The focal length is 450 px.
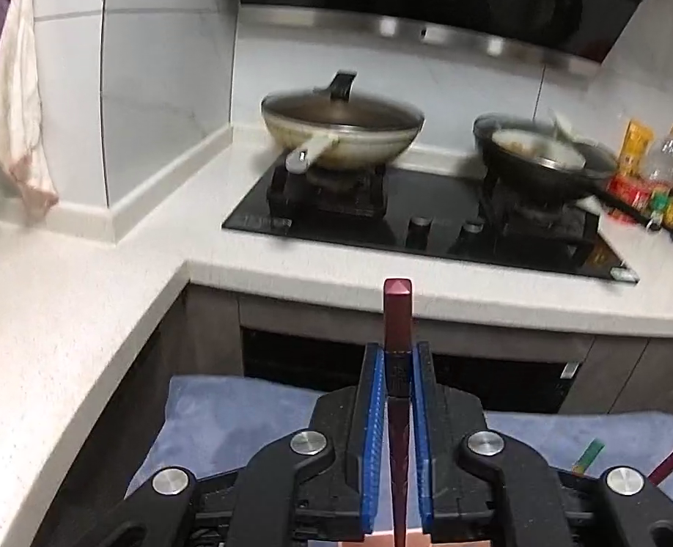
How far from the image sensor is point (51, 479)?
0.339 metres

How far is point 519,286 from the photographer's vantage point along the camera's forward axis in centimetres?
67.3

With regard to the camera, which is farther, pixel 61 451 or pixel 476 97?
pixel 476 97

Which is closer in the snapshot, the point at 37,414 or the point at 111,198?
the point at 37,414

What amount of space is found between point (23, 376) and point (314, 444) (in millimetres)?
489

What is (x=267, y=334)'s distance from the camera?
2.420ft

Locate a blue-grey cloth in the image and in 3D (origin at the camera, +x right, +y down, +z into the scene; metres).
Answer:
(221,421), at (-0.133, 0.167, 0.479)

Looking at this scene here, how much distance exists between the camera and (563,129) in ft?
2.449

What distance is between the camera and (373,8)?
874 mm

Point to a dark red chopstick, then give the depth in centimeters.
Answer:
(398, 319), 12.2 centimeters

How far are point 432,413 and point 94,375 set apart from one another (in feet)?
1.502

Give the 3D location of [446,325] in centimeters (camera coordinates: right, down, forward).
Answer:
(16.8, 8.1, 67.6)

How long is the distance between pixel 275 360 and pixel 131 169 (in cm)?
40.8

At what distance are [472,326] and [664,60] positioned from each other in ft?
3.130

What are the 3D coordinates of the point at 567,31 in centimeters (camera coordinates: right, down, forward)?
(50.8, -54.4, 80.8)

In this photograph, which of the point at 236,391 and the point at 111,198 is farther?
the point at 111,198

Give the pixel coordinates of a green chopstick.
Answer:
[587, 458]

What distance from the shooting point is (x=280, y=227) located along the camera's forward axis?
0.758 m

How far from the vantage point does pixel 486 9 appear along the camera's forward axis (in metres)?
0.818

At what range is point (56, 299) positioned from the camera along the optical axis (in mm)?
531
